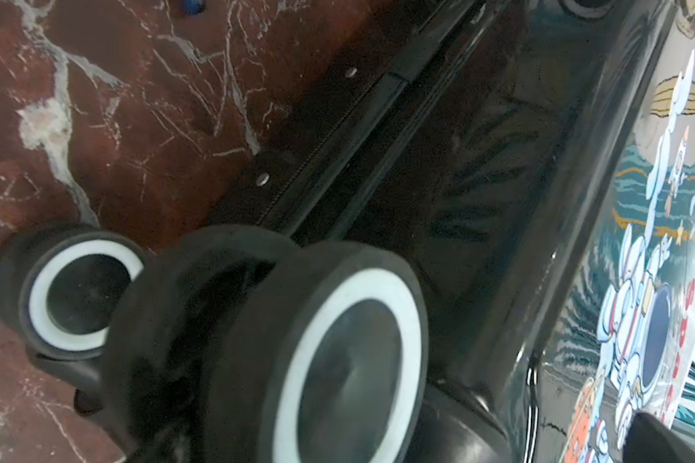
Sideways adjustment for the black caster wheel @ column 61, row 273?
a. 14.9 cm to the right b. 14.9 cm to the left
b

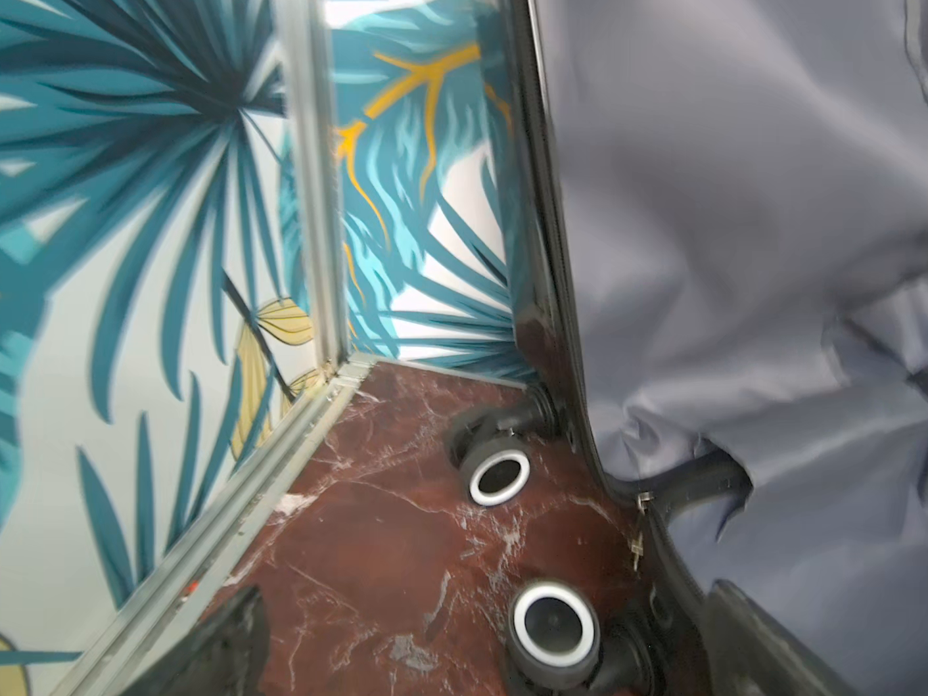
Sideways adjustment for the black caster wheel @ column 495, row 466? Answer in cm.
0.9 cm to the right.

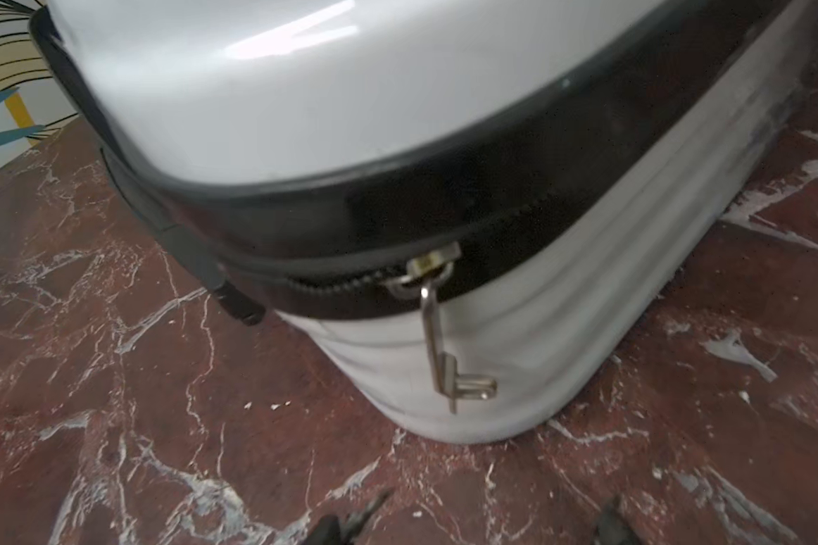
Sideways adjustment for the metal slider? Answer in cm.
0.7 cm to the left.

